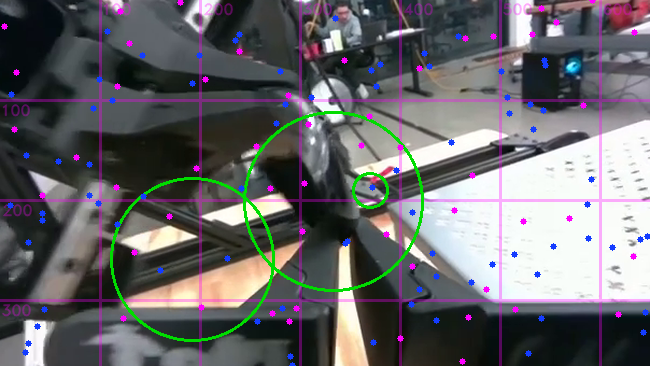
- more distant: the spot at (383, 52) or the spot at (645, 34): spot at (383, 52)
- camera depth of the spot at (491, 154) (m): 0.6
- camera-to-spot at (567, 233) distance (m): 0.2
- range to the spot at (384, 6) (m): 4.2
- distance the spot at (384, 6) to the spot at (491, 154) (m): 4.1
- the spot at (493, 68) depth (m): 4.4
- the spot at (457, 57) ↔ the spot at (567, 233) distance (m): 4.9
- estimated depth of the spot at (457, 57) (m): 4.5
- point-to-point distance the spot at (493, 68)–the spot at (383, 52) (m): 1.5
